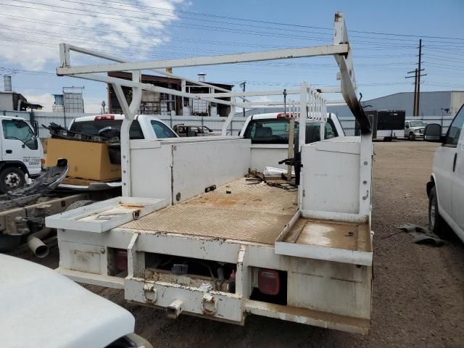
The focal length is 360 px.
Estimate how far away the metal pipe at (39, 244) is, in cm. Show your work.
Edges: (42, 228), (42, 258)
Real size ≈ 34.0 cm
Size in the image = 258 - 228 = 30 px
Depth = focal length · real size / size in the image = 360 · 34.0 / 30 = 408.0 cm
